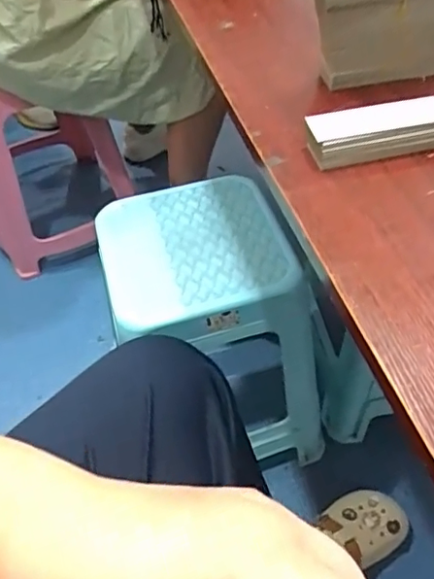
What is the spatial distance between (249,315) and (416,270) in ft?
1.24

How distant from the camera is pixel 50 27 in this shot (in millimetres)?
942

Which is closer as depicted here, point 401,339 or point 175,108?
point 401,339

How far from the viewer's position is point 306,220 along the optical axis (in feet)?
1.21

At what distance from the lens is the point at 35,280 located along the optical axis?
142.2cm

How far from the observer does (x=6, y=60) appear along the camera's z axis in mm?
947

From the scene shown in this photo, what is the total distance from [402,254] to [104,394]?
256 millimetres

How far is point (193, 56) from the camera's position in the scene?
1.01 m

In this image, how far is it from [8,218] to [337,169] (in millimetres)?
1072

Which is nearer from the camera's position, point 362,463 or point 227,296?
point 227,296

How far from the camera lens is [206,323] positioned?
685mm

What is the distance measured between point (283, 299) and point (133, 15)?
0.62 meters

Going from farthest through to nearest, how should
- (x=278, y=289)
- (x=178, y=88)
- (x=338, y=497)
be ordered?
1. (x=178, y=88)
2. (x=338, y=497)
3. (x=278, y=289)

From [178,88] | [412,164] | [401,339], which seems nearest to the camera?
[401,339]

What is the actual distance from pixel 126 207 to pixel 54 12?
15.24 inches

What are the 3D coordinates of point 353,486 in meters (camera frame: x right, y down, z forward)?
(0.234, 0.336, 0.955)

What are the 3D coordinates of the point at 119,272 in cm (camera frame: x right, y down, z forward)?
(-15.7, -2.8, 91.2)

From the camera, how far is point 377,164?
394 millimetres

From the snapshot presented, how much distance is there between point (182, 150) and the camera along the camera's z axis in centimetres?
162.0

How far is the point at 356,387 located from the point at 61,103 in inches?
29.23

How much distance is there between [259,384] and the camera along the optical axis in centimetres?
115.9

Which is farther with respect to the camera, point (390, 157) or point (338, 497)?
point (338, 497)

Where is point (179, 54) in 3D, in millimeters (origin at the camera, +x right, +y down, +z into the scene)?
(-68, -425, 1004)
